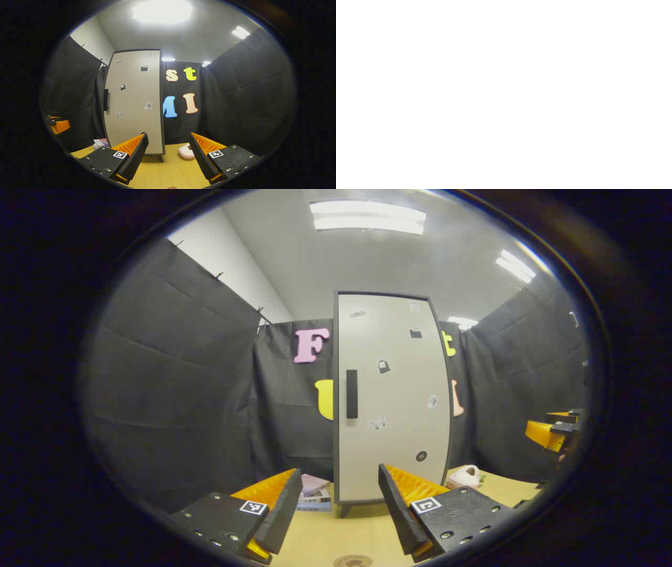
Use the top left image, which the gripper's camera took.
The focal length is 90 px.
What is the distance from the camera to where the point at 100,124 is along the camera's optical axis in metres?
0.85

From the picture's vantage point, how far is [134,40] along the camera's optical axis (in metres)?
1.75

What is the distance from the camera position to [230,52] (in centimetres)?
55.5

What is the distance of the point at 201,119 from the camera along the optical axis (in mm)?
965

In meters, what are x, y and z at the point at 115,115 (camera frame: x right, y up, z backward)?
(-0.325, -0.132, -0.430)

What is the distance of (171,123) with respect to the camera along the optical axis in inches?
43.49

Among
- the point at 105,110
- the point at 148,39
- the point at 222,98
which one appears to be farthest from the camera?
the point at 148,39

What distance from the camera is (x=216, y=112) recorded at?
756 mm

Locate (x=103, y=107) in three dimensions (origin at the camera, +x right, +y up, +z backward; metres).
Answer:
(-0.396, -0.078, -0.394)

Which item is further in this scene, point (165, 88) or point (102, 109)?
point (165, 88)

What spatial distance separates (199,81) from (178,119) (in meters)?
0.68

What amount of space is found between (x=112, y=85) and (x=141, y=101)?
24.5 cm

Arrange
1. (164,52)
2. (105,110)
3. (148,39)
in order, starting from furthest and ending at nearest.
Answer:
(164,52)
(148,39)
(105,110)

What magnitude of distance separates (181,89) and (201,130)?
725 mm

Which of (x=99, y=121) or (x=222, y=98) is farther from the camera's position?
(x=99, y=121)

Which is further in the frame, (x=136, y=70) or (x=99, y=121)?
(x=99, y=121)

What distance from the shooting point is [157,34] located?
1.64 metres

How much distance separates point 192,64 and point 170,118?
3.686 feet

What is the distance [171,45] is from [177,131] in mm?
2562

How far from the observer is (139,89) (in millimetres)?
476

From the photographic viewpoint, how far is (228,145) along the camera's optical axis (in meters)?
0.49

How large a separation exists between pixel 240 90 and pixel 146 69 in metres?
0.74

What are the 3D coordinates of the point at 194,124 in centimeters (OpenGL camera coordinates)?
(35.6, -43.0, -104.5)
